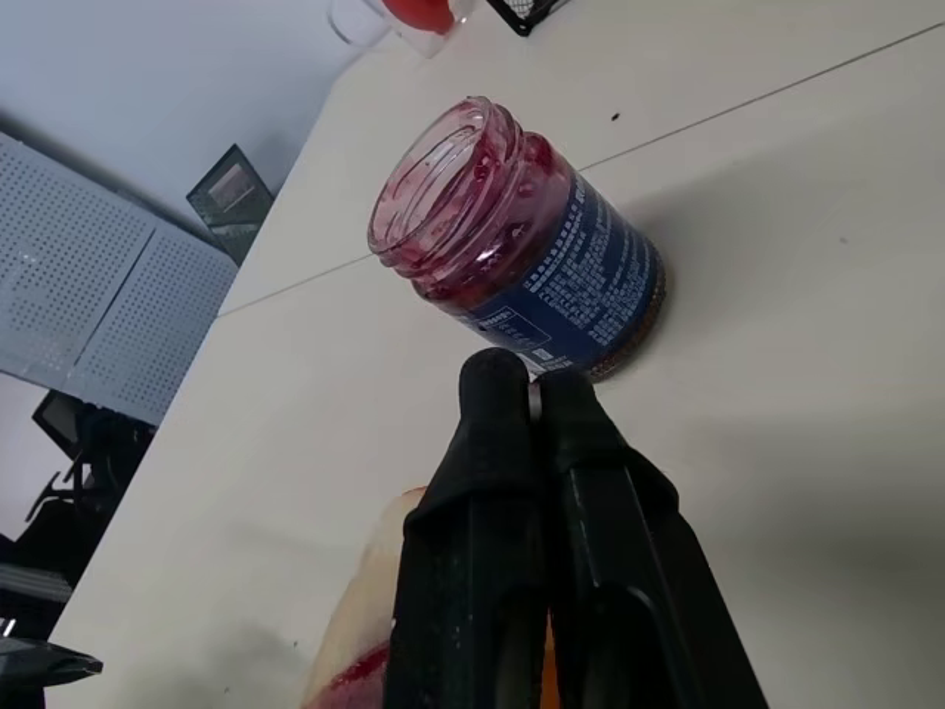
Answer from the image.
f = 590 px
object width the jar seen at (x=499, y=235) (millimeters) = 51
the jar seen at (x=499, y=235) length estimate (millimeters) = 90
